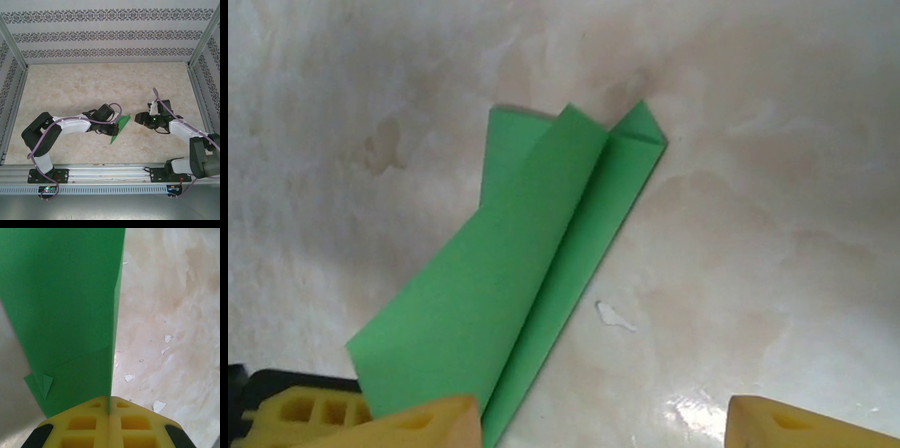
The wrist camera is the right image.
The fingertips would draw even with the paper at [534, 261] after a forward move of 0.066 metres.
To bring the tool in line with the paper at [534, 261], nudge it left.
